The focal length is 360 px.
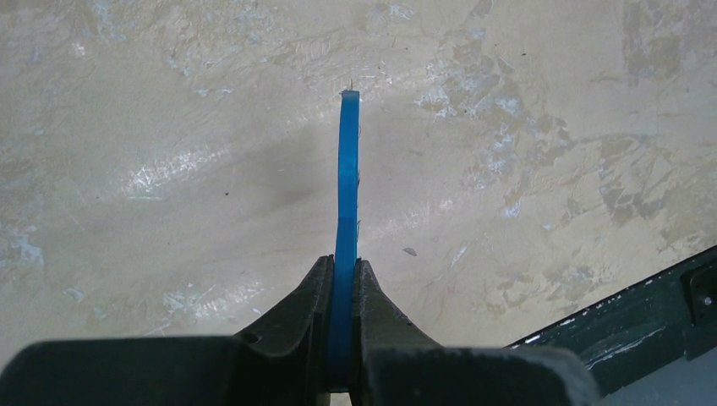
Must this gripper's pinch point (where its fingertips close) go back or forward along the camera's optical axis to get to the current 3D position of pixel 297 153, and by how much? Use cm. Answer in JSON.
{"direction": "forward", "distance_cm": 15.6}

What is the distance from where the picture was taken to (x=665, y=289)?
0.420 metres

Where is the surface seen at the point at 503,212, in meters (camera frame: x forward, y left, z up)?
(0.359, -0.138, -0.007)

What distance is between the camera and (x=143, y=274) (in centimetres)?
29.0

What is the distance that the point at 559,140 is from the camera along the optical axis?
1.185 feet

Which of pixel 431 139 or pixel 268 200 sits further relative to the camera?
pixel 431 139

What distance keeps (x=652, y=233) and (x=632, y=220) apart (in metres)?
0.036

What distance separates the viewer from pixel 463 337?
370mm

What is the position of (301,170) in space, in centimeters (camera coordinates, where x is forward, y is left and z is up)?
(30.7, 5.3, 3.0)

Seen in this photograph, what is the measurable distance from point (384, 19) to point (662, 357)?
0.496 metres

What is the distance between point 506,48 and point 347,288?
0.307m

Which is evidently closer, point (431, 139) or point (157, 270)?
point (157, 270)

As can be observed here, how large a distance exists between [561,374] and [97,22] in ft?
1.116

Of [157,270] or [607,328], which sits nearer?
[157,270]

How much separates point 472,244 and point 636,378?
0.922ft

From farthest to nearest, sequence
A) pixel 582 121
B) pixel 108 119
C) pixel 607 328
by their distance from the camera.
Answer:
pixel 607 328 → pixel 582 121 → pixel 108 119

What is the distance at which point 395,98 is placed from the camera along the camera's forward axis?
316 millimetres

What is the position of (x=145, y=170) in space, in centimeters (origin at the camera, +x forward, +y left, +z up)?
(27.9, 17.0, 2.8)

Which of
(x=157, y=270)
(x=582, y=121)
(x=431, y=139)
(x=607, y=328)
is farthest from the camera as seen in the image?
(x=607, y=328)

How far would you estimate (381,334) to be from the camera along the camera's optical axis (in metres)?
0.076

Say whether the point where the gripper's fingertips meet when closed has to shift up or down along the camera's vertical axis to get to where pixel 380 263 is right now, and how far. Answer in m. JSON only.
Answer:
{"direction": "down", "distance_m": 0.029}

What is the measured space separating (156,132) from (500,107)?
0.296m

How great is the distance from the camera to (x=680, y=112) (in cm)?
39.2

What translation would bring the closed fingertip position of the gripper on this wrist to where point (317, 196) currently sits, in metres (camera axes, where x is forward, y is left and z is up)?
(0.165, 0.032, 0.032)

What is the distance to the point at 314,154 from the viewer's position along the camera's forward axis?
30.7cm

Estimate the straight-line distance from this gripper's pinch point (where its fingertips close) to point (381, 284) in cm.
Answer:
19.9

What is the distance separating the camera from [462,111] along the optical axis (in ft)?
1.090
